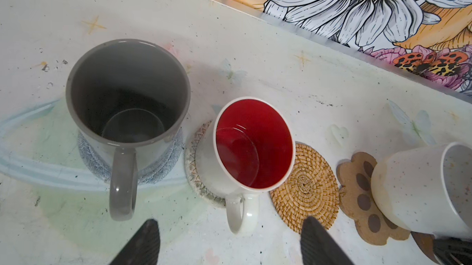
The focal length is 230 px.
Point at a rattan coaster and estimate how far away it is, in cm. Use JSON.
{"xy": [305, 187], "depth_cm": 30.9}
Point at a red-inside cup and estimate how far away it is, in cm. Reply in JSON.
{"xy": [253, 144], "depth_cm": 29.7}
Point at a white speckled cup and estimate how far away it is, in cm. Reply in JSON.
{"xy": [437, 191], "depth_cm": 23.7}
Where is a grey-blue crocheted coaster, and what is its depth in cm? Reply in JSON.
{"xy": [160, 173], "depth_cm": 25.5}
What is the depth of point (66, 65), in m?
0.277
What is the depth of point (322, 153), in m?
0.346
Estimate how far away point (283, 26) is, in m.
0.447
